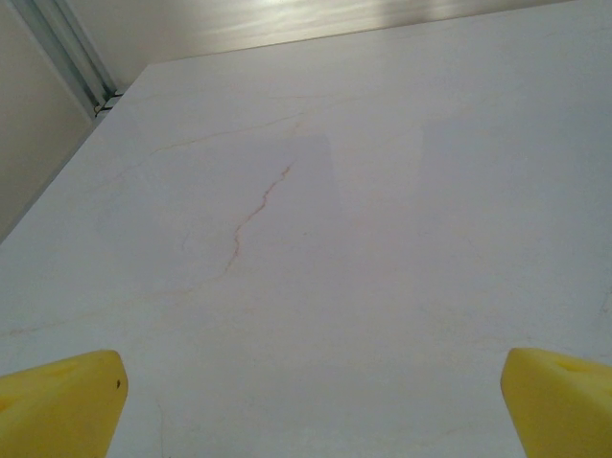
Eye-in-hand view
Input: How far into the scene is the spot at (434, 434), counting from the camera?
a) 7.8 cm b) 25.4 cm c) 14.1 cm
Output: c
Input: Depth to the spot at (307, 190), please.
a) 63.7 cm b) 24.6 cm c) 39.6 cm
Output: b
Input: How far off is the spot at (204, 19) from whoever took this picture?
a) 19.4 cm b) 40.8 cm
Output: b
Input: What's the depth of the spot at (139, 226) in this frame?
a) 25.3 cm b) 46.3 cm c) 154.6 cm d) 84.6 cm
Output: a
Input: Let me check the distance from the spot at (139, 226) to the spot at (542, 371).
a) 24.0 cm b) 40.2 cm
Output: a
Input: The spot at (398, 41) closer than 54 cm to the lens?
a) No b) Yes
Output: b
